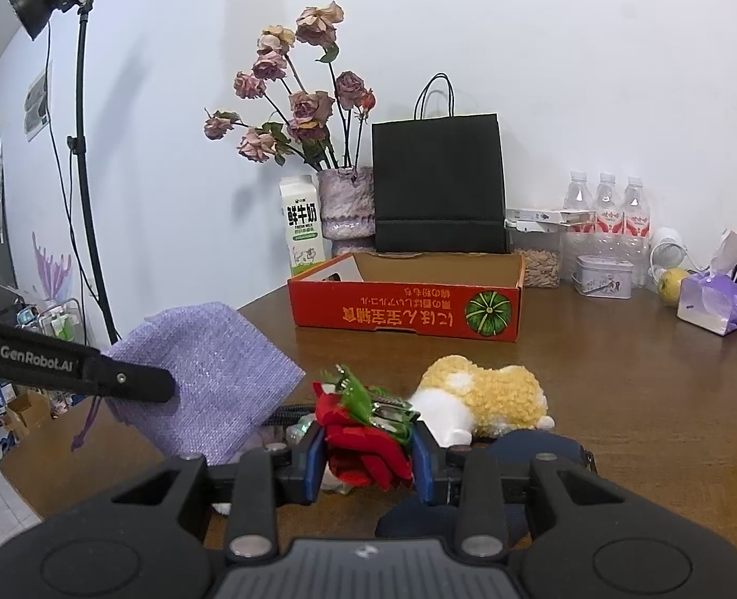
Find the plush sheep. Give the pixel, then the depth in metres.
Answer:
(484, 395), 0.272 metres

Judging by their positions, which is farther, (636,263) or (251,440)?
(636,263)

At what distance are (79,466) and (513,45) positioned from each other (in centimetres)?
98.0

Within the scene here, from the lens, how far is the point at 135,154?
44.11 inches

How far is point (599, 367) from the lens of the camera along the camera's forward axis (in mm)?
384

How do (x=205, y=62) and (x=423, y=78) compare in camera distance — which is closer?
(x=423, y=78)

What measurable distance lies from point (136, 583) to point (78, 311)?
6.482 feet

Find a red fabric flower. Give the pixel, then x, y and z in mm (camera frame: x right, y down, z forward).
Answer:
[367,443], at (0, 46, 121)

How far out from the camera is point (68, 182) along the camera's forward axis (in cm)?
132.4

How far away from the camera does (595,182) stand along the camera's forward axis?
68.7cm

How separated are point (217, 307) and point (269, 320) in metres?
0.411

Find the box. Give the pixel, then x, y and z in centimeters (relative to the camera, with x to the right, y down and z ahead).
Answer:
[405, 310], at (4.8, 1.5, 51.3)

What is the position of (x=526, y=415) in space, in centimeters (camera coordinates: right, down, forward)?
(11.6, 8.3, 26.2)

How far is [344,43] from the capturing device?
0.787 metres

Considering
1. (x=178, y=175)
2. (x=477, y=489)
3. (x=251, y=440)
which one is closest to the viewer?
(x=477, y=489)

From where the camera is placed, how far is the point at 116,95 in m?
1.084

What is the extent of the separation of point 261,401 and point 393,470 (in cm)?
12.2

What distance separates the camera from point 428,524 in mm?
174

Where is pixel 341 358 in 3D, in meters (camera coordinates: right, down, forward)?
(-0.032, 0.071, 0.468)

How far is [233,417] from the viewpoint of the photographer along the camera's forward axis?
21.1 cm
